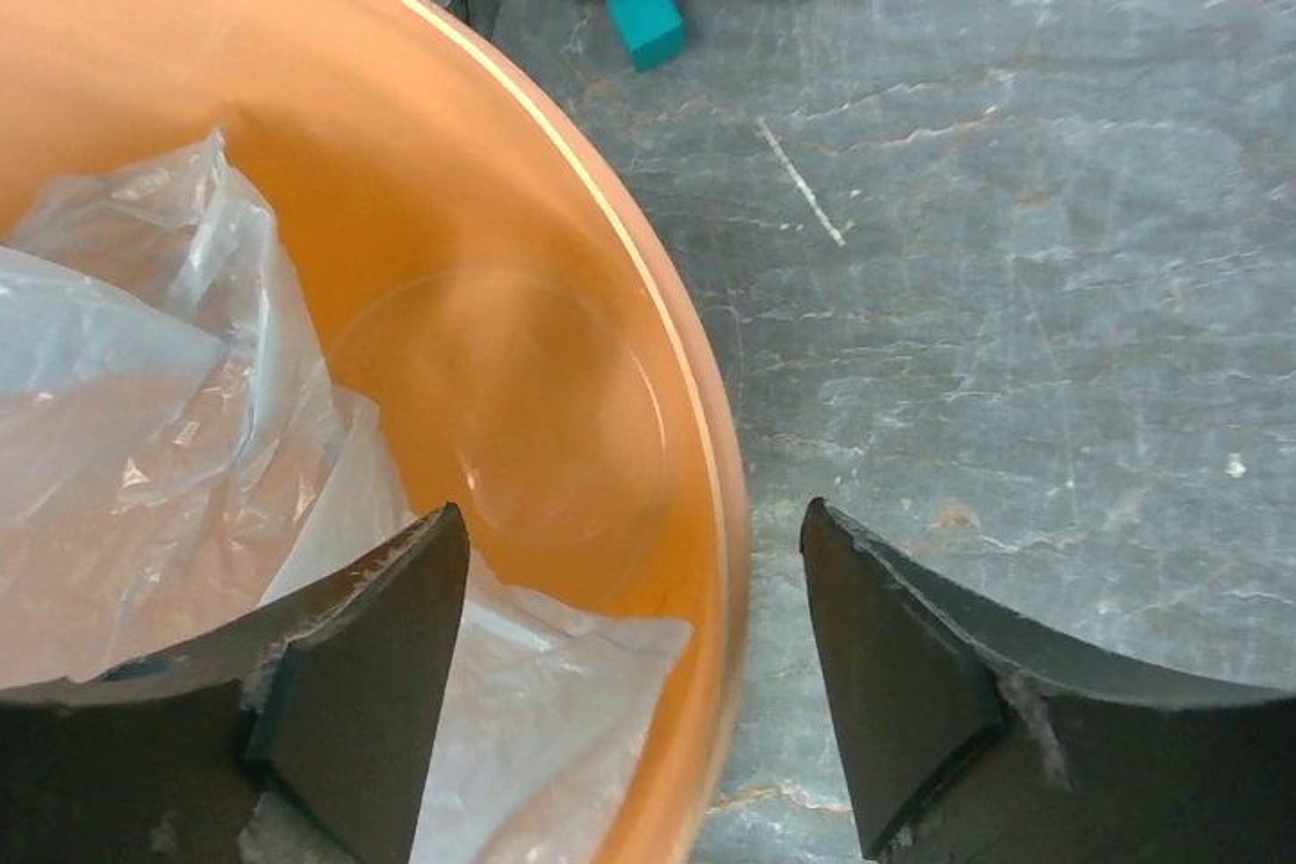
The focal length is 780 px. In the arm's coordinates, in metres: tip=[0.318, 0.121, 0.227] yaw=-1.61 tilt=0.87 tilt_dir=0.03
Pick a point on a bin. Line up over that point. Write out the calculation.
Bin: at (99, 468)
Where the gripper would land: (680, 458)
Gap right in the picture ≈ -0.137 m
Gap up in the picture ≈ 0.008 m
Picture right, in the arm's axes = (cos(yaw), sin(yaw)) = (cos(-1.61), sin(-1.61)) = (-0.039, -0.999)
Picture up, in the arm's axes = (-sin(yaw), cos(yaw)) = (0.999, -0.039)
Move = gap right * picture right + gap up * picture up = -0.137 * (-0.039, -0.999) + 0.008 * (0.999, -0.039) = (0.013, 0.137) m
Goal = tip + move = (0.318, 0.121) + (0.013, 0.137) = (0.331, 0.258) m
Length of the move = sqrt(0.013^2 + 0.137^2) = 0.138 m
Lined up before moving (within 0.02 m)? 0.138 >= 0.02, so no
